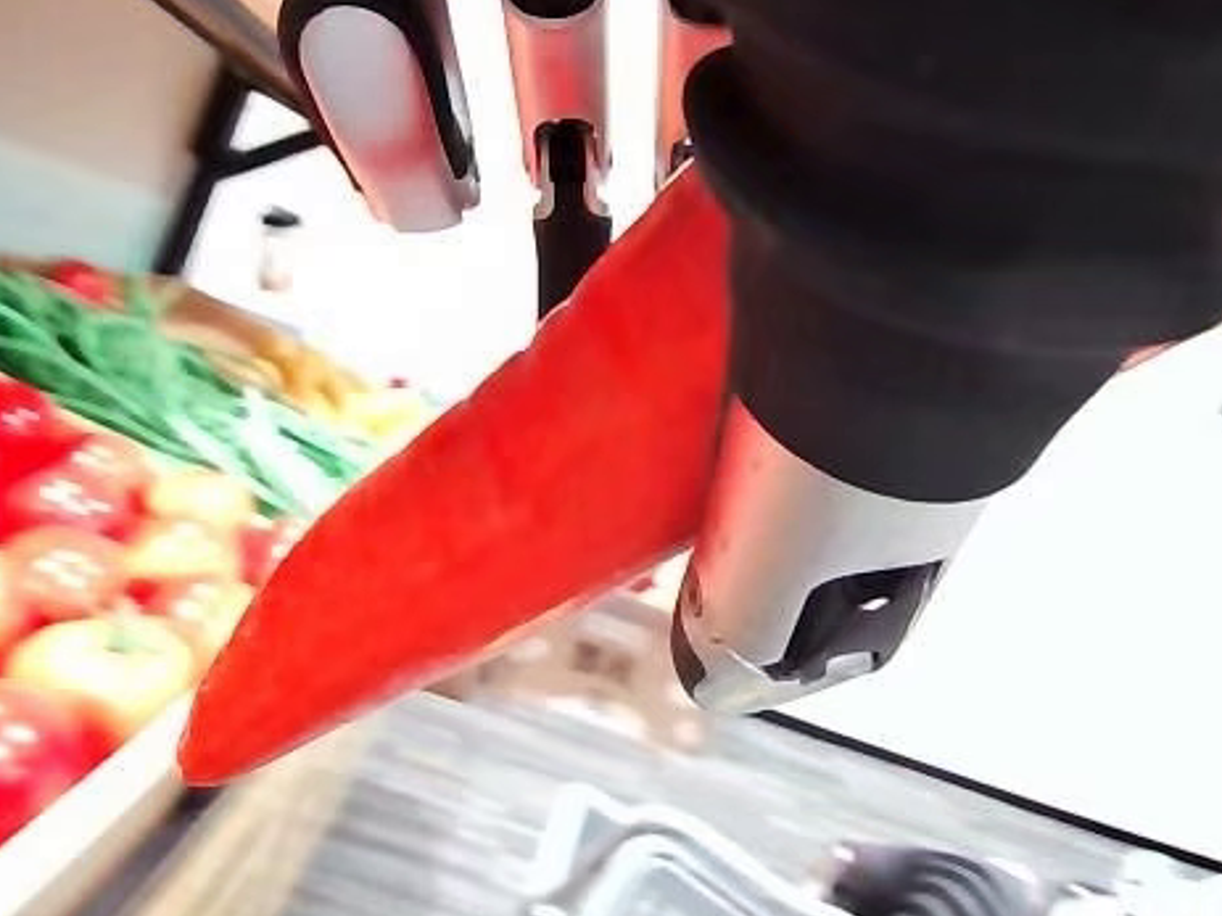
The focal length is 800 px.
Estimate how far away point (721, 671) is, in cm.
10.5
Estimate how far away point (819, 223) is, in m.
0.06
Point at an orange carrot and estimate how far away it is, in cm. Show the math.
Pixel: (497, 484)
Endpoints: (410, 444), (563, 605)
Size in the image = sqrt((563 - 410)^2 + (605 - 444)^2) = 222 px
Real size ≈ 3.3 cm
Distance = focal length * real size / size in the image = 800 * 3.3 / 222 = 11.9 cm
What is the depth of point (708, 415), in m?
0.10
